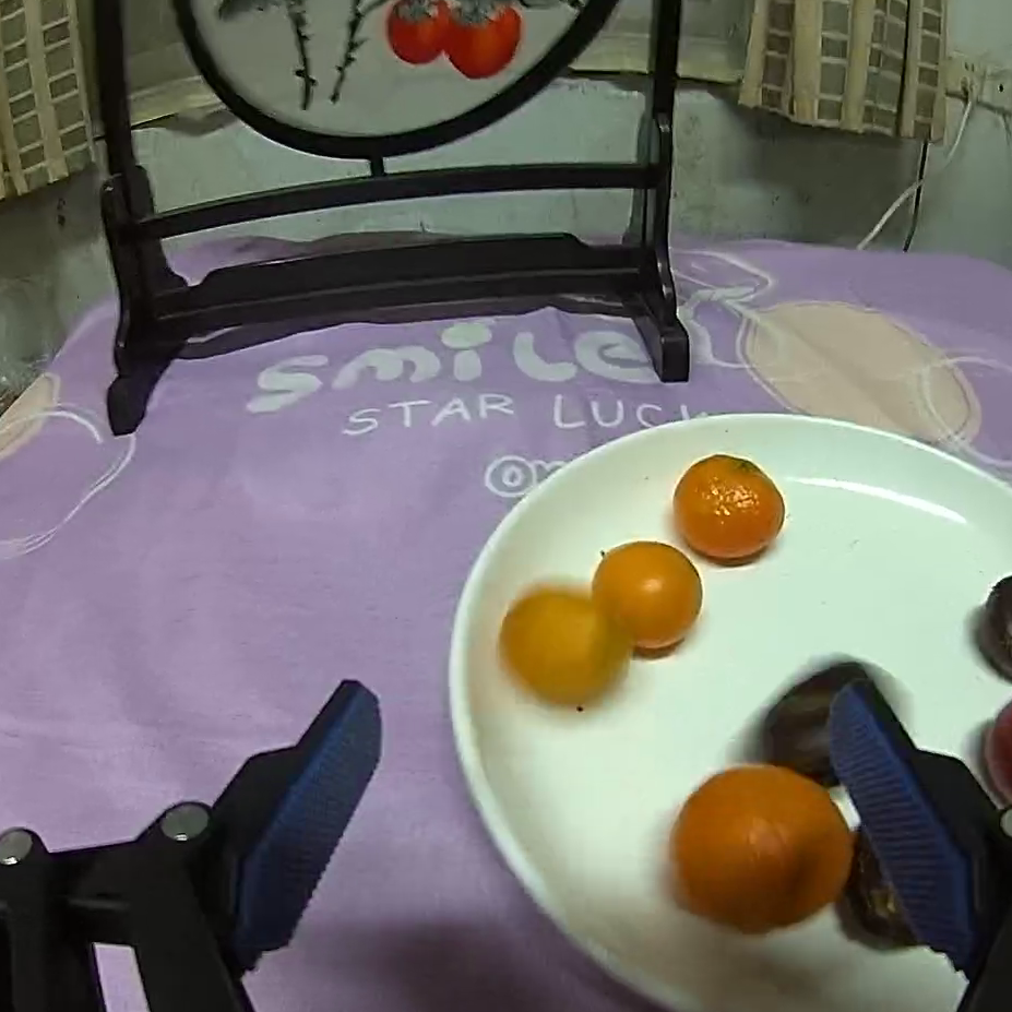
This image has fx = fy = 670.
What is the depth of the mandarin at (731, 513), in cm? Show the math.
Physical size ~ 4.3 cm
Edge pixels: (680, 479), (773, 541)
Apparent size = sqrt((773 - 680)**2 + (541 - 479)**2) = 112 px
Depth = focal length * physical size / apparent size = 670 * 4.3 / 112 = 25.7 cm
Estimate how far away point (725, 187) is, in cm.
98.5
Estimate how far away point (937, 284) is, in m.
0.505
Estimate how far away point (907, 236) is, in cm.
105.2
